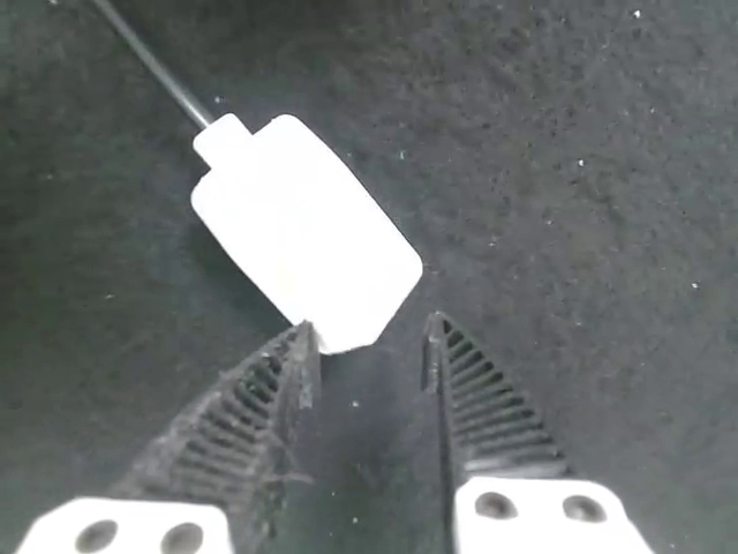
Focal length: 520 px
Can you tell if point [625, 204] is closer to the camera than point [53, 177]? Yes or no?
No
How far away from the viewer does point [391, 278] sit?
Approx. 12 cm
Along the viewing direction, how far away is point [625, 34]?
Approx. 15 cm
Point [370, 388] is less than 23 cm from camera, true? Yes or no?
Yes
